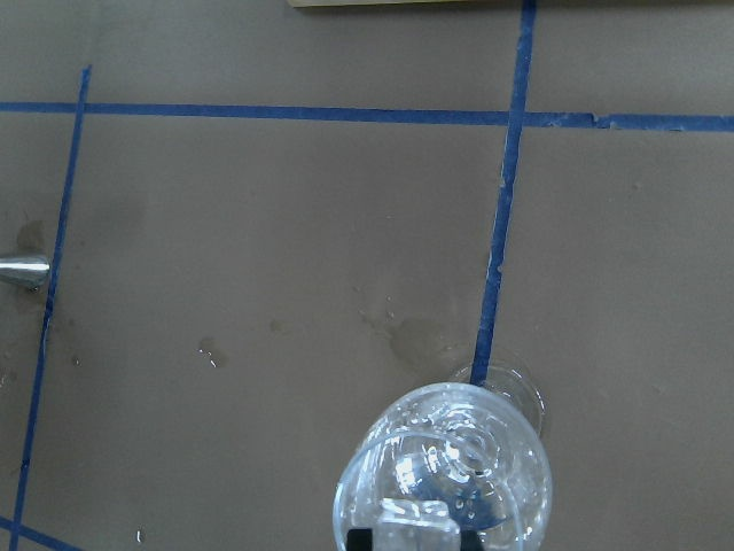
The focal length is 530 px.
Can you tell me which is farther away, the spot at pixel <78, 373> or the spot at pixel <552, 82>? The spot at pixel <78, 373>, by depth.
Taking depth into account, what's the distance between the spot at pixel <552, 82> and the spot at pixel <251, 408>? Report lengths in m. It comes to 0.324 metres.
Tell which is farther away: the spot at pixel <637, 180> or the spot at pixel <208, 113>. The spot at pixel <208, 113> is further.
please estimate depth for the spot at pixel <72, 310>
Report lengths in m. Approximately 0.488 metres.
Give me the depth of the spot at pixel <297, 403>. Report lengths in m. Close to 0.404 metres.
